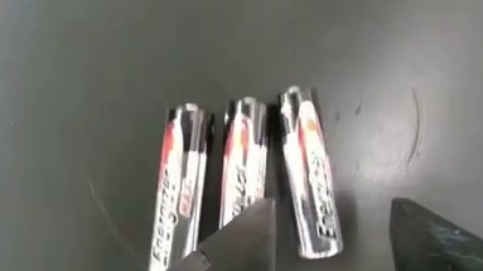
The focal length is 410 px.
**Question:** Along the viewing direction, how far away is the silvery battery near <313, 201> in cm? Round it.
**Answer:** I'd estimate 12cm.

